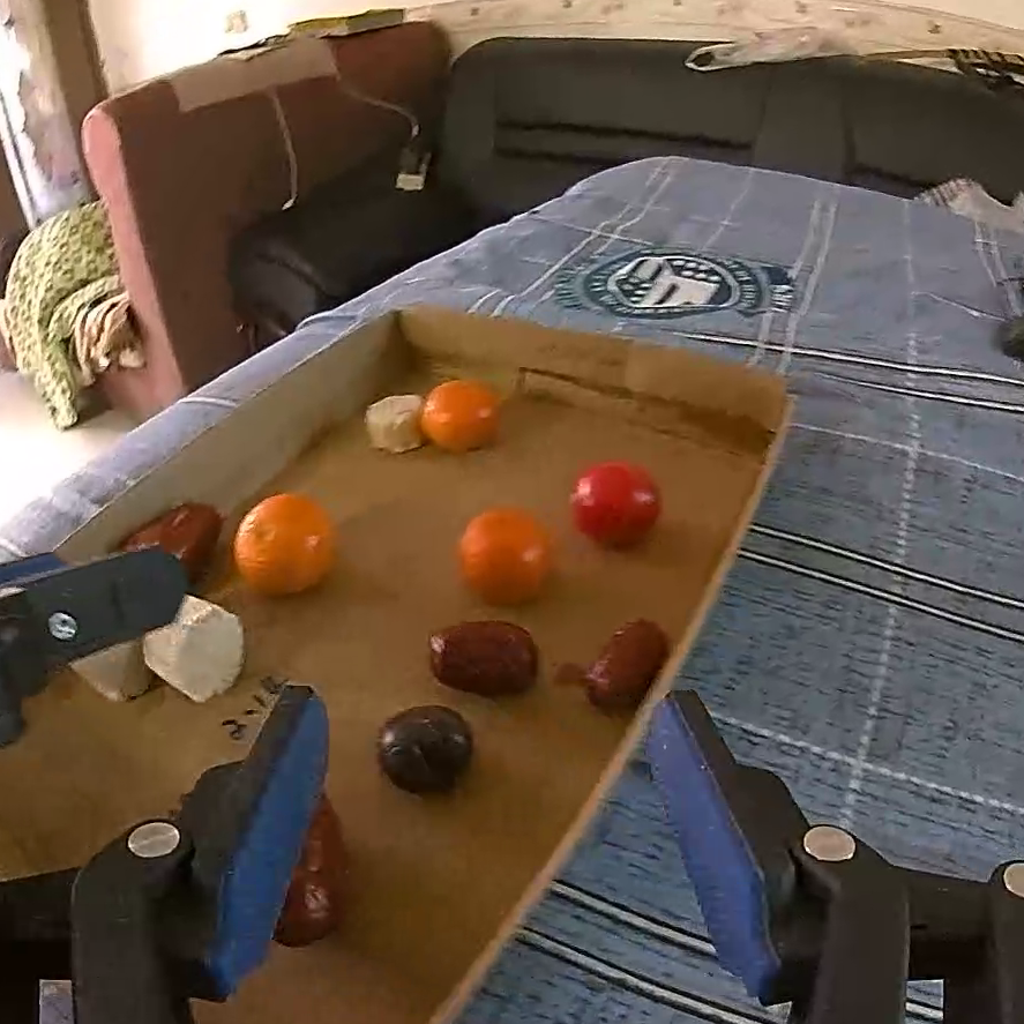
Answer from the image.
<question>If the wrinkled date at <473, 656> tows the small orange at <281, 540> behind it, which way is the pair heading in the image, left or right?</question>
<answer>right</answer>
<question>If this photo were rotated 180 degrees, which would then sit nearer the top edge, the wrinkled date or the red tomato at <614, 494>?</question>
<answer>the wrinkled date</answer>
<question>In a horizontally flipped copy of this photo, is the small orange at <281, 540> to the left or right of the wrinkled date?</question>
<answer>right</answer>
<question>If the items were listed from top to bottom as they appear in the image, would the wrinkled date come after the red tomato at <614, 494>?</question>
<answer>yes</answer>
